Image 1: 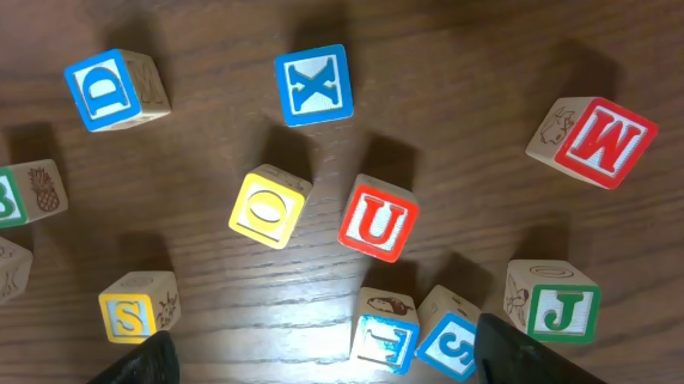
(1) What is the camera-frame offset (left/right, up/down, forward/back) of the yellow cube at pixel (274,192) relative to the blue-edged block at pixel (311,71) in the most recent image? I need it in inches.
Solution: left: 0.7, down: 2.0, forward: 0.6
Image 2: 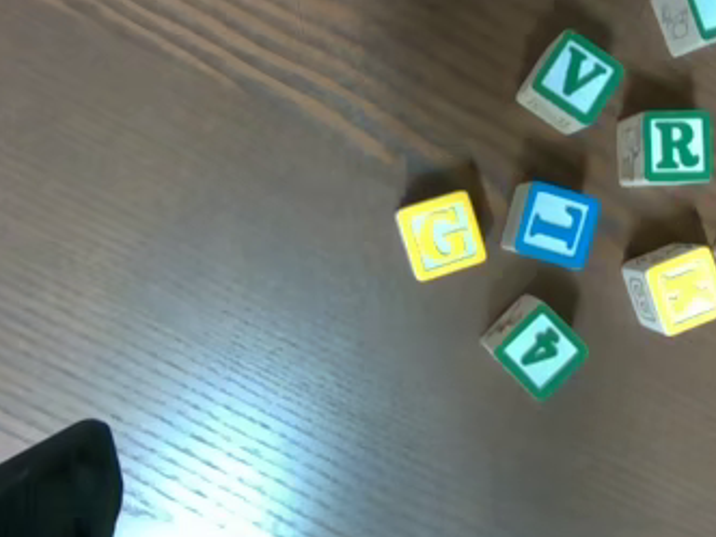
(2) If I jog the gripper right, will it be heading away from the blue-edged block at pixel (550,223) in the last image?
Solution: no
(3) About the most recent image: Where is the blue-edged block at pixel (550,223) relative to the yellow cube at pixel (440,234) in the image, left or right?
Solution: right
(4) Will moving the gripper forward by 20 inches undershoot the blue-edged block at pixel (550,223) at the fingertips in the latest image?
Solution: no
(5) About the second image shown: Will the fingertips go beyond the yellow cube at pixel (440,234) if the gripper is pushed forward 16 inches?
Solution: yes
